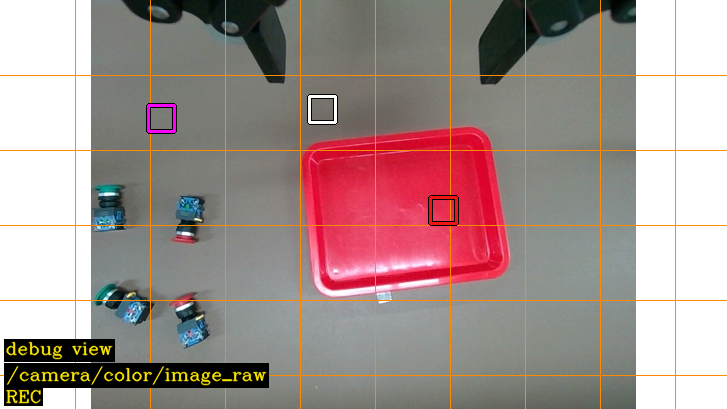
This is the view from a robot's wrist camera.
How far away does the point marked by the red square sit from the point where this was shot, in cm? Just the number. 58.7
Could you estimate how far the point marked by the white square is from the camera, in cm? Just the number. 60.8
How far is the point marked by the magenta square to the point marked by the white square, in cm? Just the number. 29.5
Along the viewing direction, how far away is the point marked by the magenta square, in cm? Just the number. 59.9
